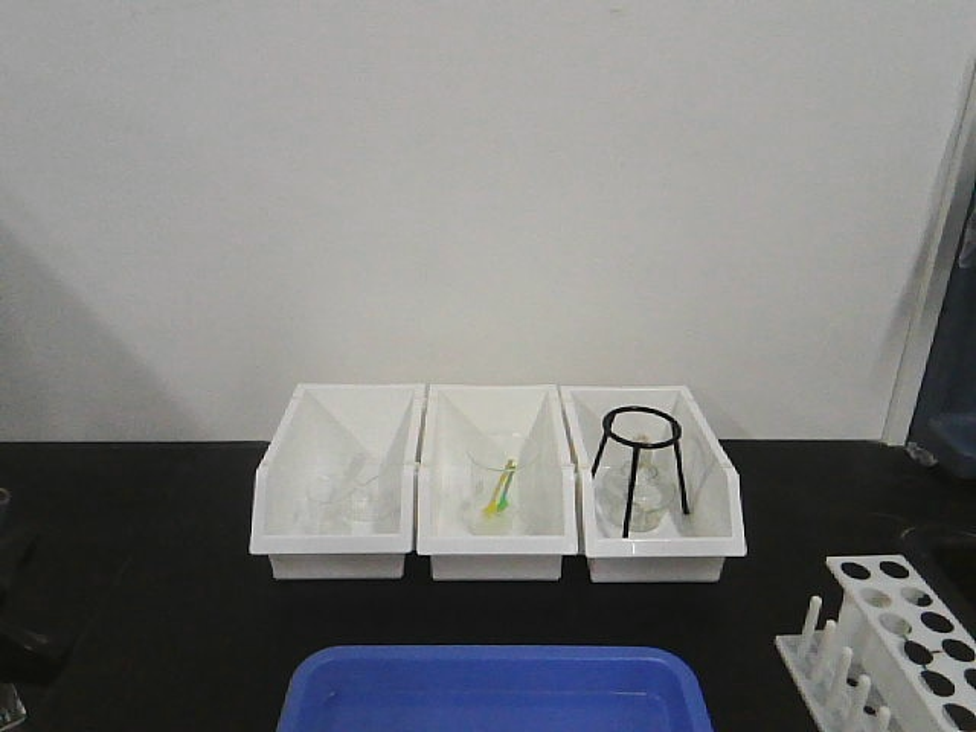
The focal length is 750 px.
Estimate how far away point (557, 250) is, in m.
0.897
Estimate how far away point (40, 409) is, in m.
0.976
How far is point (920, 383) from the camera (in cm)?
94.5
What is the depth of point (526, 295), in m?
0.920
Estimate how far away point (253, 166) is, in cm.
85.7
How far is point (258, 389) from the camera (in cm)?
97.2
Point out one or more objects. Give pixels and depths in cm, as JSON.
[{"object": "clear glassware in left bin", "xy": [336, 500], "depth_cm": 85.8}, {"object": "black metal tripod stand", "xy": [607, 424], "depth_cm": 90.0}, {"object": "grey blue drying pegboard", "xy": [943, 427], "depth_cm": 94.1}, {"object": "round glass flask", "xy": [648, 511], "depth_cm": 83.9}, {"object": "glass beaker with droppers", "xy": [496, 467], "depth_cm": 92.1}]
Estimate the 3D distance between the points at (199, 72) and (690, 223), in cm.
57.7
